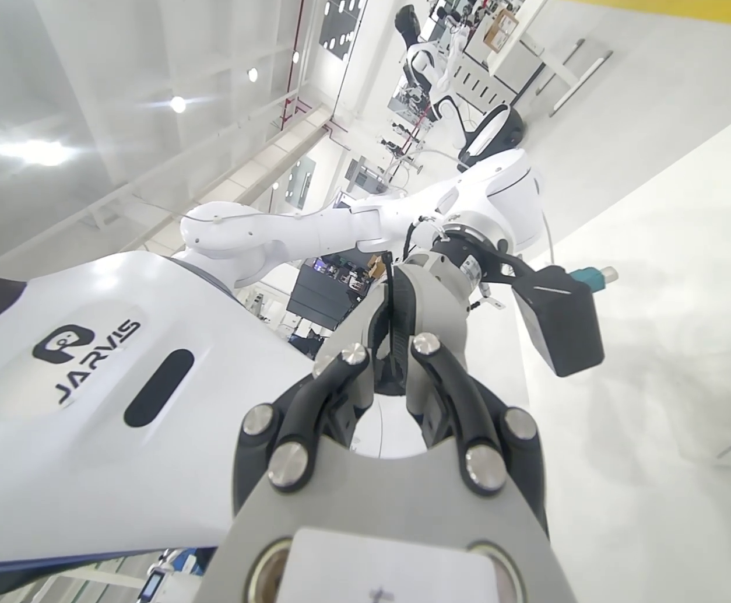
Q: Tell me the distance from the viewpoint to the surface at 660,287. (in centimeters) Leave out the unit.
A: 31.3
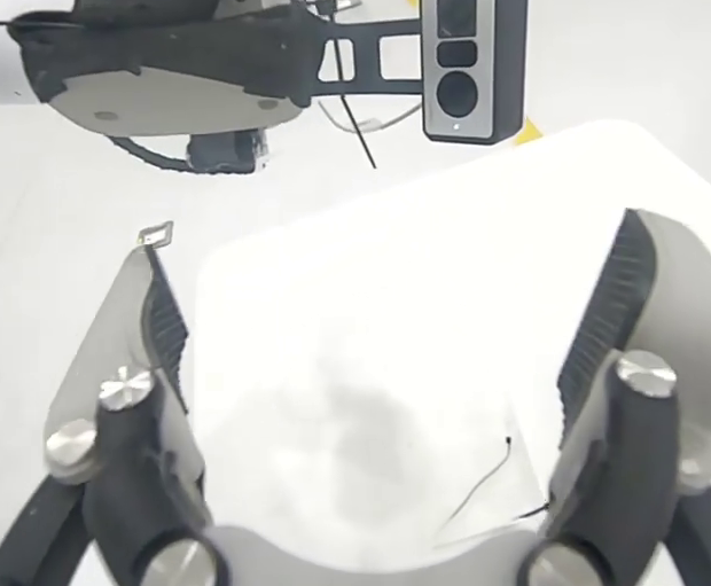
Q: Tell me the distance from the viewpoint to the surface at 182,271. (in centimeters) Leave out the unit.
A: 168.5
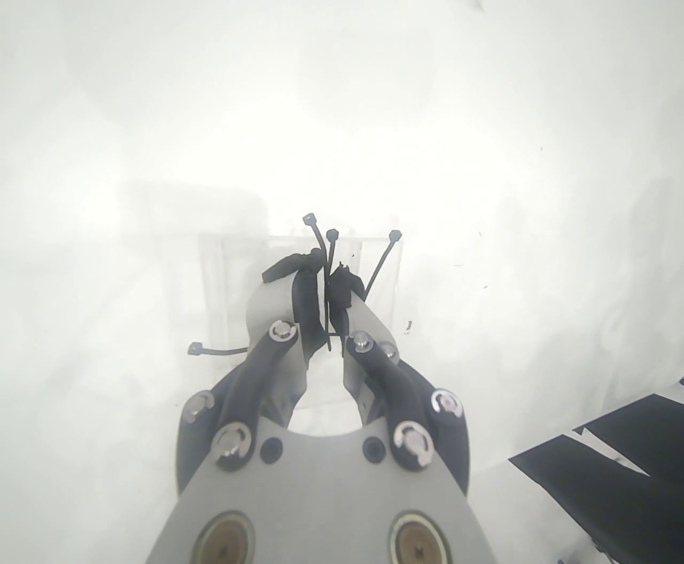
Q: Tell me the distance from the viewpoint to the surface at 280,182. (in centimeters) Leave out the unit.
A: 14.1
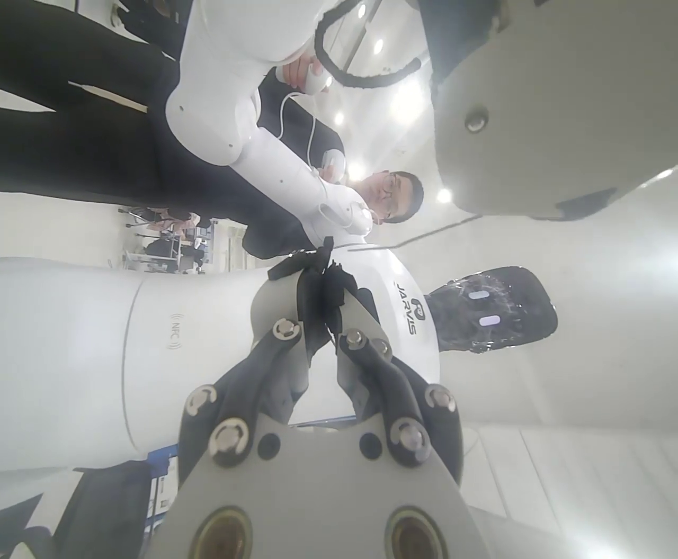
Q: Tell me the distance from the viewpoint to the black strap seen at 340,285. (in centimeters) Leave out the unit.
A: 11.9
